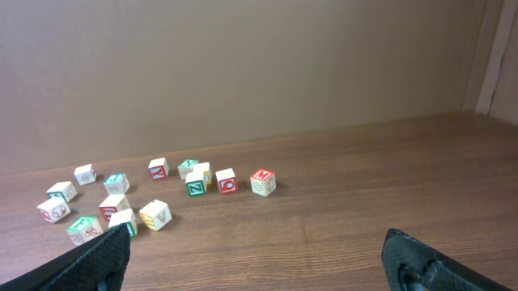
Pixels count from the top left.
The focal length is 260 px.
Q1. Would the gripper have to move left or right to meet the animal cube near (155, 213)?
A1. My answer: left.

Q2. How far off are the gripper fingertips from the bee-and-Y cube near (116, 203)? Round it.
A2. Around 40cm to the bee-and-Y cube near (116, 203).

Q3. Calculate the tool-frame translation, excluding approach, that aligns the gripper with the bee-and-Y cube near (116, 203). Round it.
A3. Shift 23cm left and 19cm down.

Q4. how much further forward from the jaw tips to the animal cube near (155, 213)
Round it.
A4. 23cm.

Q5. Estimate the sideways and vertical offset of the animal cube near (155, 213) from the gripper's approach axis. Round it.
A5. The gripper should go 15cm left and 18cm down.

